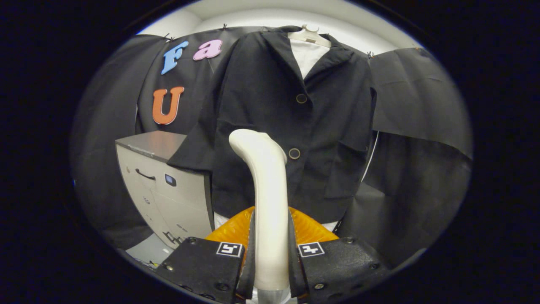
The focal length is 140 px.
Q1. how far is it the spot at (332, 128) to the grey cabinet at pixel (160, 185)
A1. 502 mm

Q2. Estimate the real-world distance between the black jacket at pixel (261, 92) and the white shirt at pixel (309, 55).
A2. 201 mm

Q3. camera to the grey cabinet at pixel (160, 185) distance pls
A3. 290 mm

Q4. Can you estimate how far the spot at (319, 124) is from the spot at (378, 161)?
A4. 744 mm

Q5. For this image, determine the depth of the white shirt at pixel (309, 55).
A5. 260 mm

